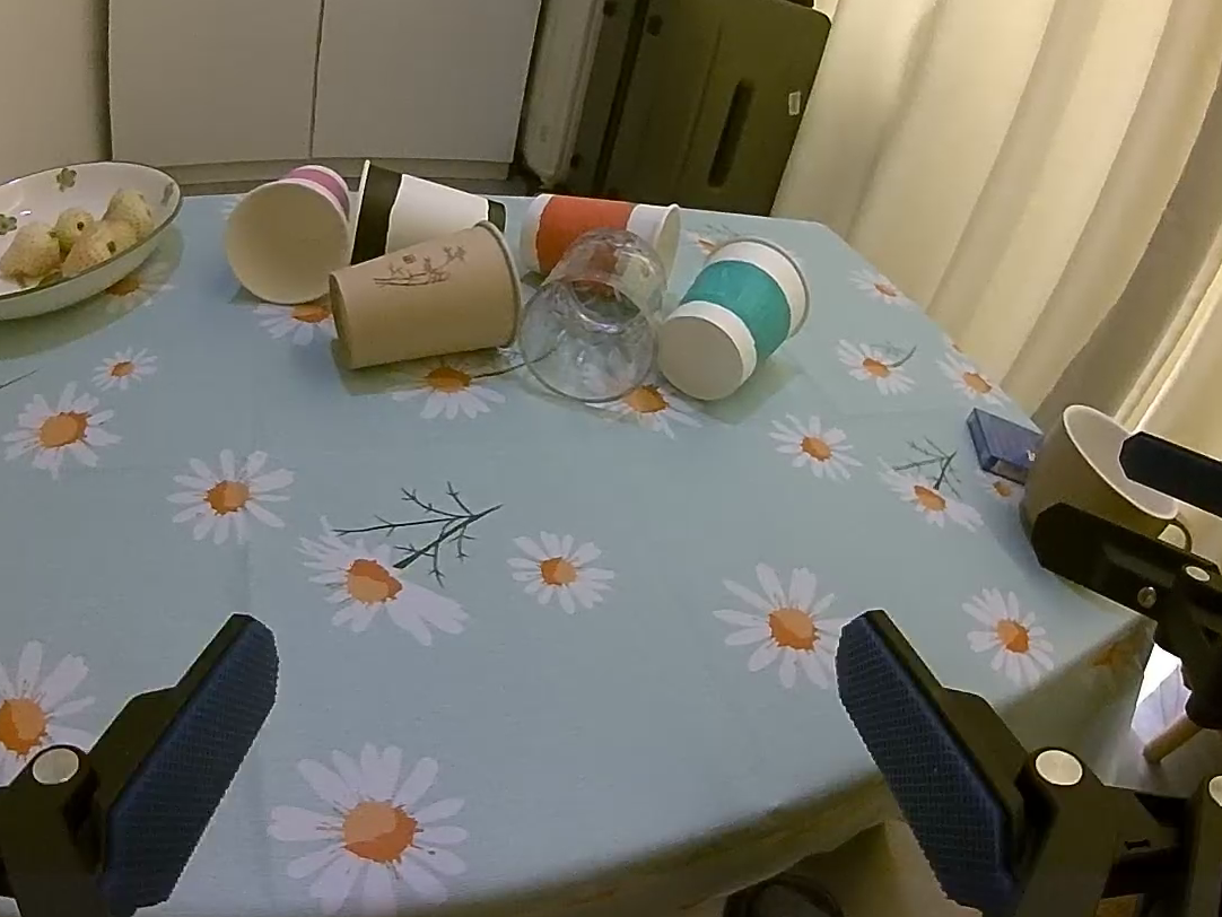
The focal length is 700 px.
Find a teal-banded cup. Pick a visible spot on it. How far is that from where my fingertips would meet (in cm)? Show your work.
Where the fingertips would meet: at (563, 610), depth ≈ 13.1 cm
Teal-banded cup: at (743, 305), depth ≈ 36.8 cm
Ahead = object depth - fingertip depth = 36.8 - 13.1 = 23.7 cm
Right of the fingertips ≈ 9.8 cm
Down from the fingertips ≈ -10.1 cm
Distance = √(ahead² + right² + down²) = √(23.7² + 9.8² + (-10.1)²) = 27.6 cm
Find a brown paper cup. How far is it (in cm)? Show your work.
Position in the image: (448, 295)
Edges: (334, 317), (517, 280)
Size in the image = √((517 - 334)² + (317 - 280)²) = 187 px
True size ≈ 9.2 cm
Distance from the camera = focal length × true size / size in the image = 700 × 9.2 / 187 = 34.4 cm
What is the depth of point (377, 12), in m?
1.311
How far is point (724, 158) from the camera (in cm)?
124.8
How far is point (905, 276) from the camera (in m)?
1.107
